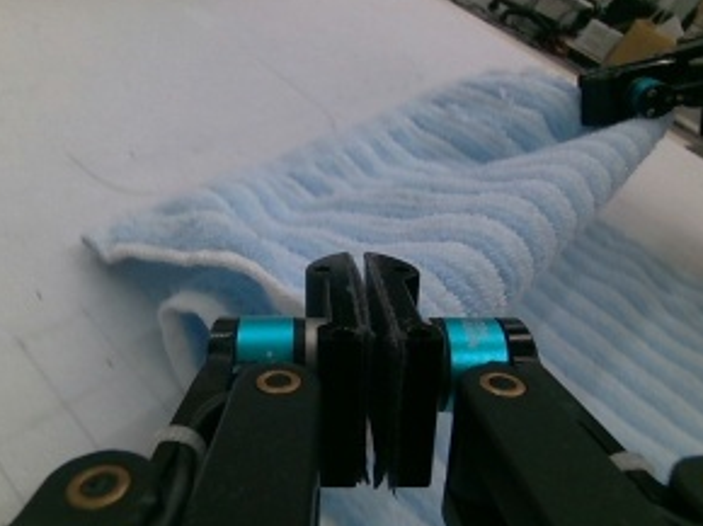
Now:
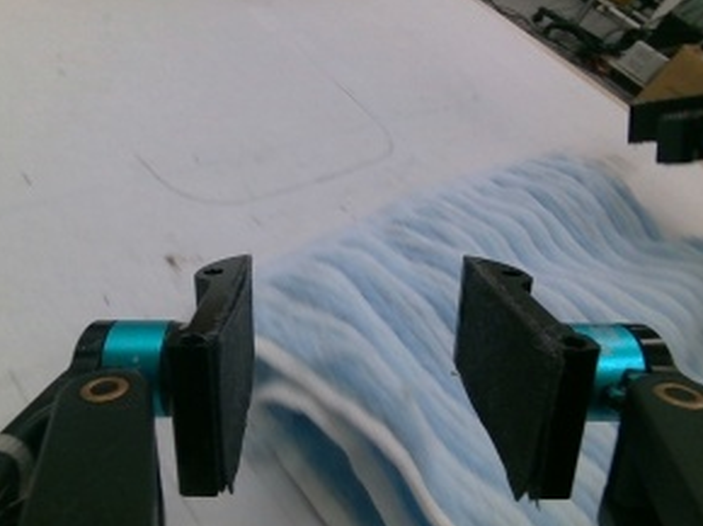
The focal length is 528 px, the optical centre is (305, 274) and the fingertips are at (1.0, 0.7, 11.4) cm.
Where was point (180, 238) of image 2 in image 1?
[115, 230]
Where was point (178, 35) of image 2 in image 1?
[111, 37]
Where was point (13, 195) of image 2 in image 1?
out of view
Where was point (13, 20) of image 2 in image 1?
out of view
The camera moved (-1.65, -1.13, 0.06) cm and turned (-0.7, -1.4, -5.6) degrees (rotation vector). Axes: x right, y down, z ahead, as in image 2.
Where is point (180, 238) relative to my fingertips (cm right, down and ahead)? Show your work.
Match in image 1: (115, 230)
Lens distortion: small
Corrected for the turn = (115, 230) rotated by (0.7, 1.4, 5.6) degrees = (135, 206)
Shift in x = 135 - 180 = -45 px
Pixels from centre = 135 - 305 = -170 px
Depth = (focal length * move right - pixels from centre * move ahead) / shift = (528 * (-1.65) - (-170) * 0.06) / (-45) = (-871.2 - (-10.2)) / (-45) = -861 / (-45) = 19.1 cm
Right of the camera = (x - centre x) * depth / focal length = (180 - 305) * 19.1 / 528 = -4.5 cm
Down from the camera = (y - centre y) * depth / focal length = (238 - 274) * 19.1 / 528 = -1.3 cm
Offset = (right, down, depth) - fingertips = (-4.5, -1.3, 19.1) - (1.0, 0.7, 11.4) = (-5.5, -2.0, 7.7) cm
Would the fingertips close on that exact spot? no
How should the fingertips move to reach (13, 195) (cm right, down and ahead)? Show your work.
Match in image 1: out of view, so can't triangulate
Depth by eye ~ 17.3 cm
Right of the camera = (x - centre x) * depth / focal length = (13 - 305) * 17.3 / 528 = -9.6 cm
Down from the camera = (y - centre y) * depth / focal length = (195 - 274) * 17.3 / 528 = -2.6 cm
Offset = (right, down, depth) - fingertips = (-9.6, -2.6, 17.3) - (1.0, 0.7, 11.4) = (-10.6, -3.3, 5.9) cm
Would the fingertips close on that exact spot? no
